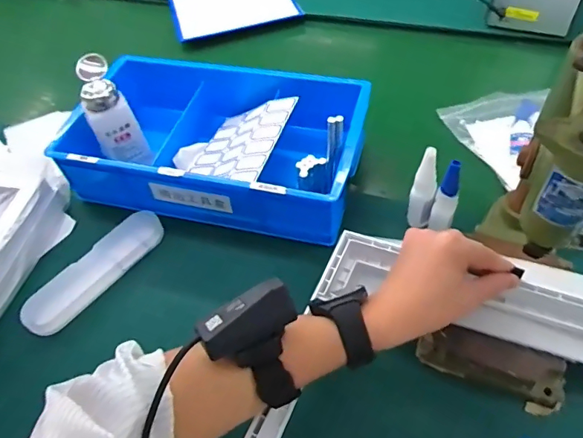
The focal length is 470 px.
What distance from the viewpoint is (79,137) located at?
23.30 inches

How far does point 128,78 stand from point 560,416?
24.63 inches

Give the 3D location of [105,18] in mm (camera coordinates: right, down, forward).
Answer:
(-427, -461, 1079)

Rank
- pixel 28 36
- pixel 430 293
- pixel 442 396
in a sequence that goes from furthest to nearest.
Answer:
pixel 28 36 > pixel 442 396 > pixel 430 293

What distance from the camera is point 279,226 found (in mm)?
543

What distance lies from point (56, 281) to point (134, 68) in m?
0.299

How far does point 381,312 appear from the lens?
1.228ft

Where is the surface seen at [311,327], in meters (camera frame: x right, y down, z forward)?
(0.015, 0.081, 0.353)

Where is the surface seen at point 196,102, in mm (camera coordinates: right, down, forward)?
(-128, -158, 635)

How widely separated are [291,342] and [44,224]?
376 millimetres

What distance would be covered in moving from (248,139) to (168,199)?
12.1 centimetres

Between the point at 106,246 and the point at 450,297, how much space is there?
386 millimetres

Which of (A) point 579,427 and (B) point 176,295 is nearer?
(A) point 579,427

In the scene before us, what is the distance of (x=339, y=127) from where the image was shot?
0.487 meters

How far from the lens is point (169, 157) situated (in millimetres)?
604

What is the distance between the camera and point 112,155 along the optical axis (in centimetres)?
58.5

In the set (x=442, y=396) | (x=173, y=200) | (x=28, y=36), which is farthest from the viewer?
(x=28, y=36)

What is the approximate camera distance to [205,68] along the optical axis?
2.033ft

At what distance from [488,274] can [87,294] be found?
0.414m

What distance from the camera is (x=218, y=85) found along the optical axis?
2.063 ft

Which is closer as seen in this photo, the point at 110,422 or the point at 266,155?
the point at 110,422

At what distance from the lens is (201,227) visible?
0.611 metres

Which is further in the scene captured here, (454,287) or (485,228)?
(485,228)
